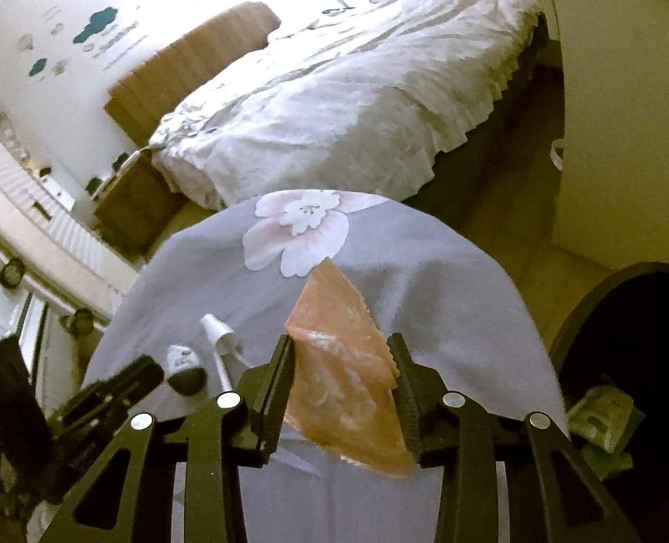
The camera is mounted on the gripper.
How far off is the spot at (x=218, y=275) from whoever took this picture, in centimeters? 29.0 centimeters
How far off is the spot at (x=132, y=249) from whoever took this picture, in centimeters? 169.3 centimeters
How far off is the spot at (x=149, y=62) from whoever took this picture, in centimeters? 143.3 centimeters
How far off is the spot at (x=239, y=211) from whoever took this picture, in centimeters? 33.0 centimeters
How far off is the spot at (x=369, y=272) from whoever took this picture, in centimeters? 19.1 centimeters
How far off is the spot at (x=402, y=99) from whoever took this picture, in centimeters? 49.7 centimeters
